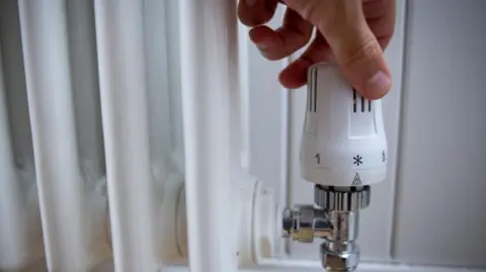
Prompt: How long is it, the temperature dial?
Response: 7.1 centimeters

Prompt: I want to know how far the pipe connector seen at column 330, row 224 is from the camera.
Response: 45.0 centimeters

Prompt: What gripper opening do I need for the temperature dial?
Response: 4.7 centimeters

Prompt: Work out how far the temperature dial seen at column 341, row 132 is from the pipe connector seen at column 330, row 224.
Response: 7.7 centimeters

